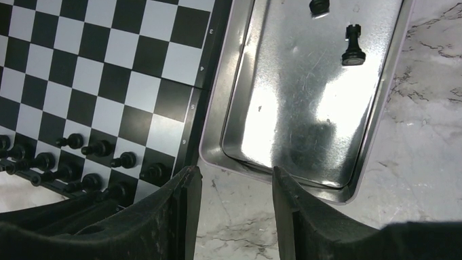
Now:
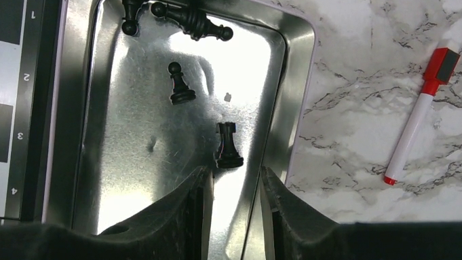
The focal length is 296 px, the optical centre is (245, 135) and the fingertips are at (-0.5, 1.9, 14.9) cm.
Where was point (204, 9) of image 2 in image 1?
out of view
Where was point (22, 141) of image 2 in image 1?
[212, 35]
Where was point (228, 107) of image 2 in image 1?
[356, 16]
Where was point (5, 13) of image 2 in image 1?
out of view
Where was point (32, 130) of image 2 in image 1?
[219, 28]
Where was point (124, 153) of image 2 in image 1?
[271, 53]
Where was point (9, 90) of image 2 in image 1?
[210, 2]
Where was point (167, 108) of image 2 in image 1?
[306, 18]
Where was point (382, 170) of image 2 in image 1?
out of view
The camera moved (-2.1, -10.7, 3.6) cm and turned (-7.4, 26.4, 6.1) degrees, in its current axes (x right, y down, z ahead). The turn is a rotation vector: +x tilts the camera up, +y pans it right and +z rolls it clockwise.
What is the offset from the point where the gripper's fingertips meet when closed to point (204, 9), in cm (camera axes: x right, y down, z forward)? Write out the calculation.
Same point in image 1: out of view, so can't triangulate
Depth ≈ 16.9 cm
Right of the camera = (x - centre x) × depth / focal length = (204 - 245) × 16.9 / 296 = -2.3 cm
Down from the camera = (y - centre y) × depth / focal length = (9 - 135) × 16.9 / 296 = -7.2 cm
From the fingertips = (right, down, depth) - fingertips = (-2.3, -7.2, 16.9) - (-0.5, 1.9, 14.9) = (-1.8, -9.1, 2.0) cm
If I closed now, would that point be between the fingertips? no
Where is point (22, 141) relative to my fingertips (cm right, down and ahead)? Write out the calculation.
Same point in image 1: (212, 35)
Lens distortion: small
With the camera's turn undone = (212, 35) rotated by (7.4, -26.4, -6.1) degrees = (30, -22)
Parallax in y = -22 - 141 = -163 px
Pixels from centre = -22 - 135 = -157 px
Depth = (focal length × move down - pixels from centre × move ahead) / parallax = (296 × (-10.7) - (-157) × 3.6) / (-163) = (-3167.2 - (-565.2)) / (-163) = -2602 / (-163) = 16.0 cm
Right of the camera ≈ -12.3 cm
Down from the camera ≈ 0.3 cm
From the fingertips = (right, down, depth) - fingertips = (-12.3, 0.3, 16.0) - (-0.5, 1.9, 14.9) = (-11.8, -1.6, 1.1) cm
If I closed now, would that point be between the fingertips? no
